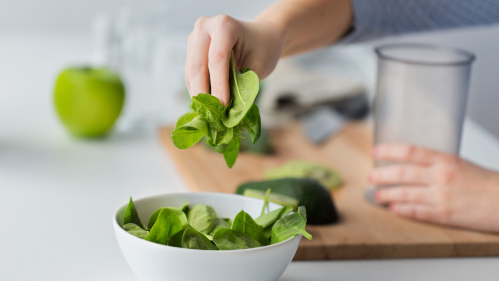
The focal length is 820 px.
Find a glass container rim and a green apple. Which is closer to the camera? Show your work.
Glass container rim: at (425, 46), depth: about 79.6 cm
Green apple: at (88, 100), depth: about 89.2 cm
Compare the depths: 79.6 < 89.2
Closer to the camera: glass container rim
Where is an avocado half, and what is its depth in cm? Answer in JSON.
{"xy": [303, 194], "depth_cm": 69.8}
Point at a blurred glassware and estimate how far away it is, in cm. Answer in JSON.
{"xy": [421, 96], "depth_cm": 75.1}
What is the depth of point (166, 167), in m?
0.850
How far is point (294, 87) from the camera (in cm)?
106.5
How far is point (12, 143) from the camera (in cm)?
88.1
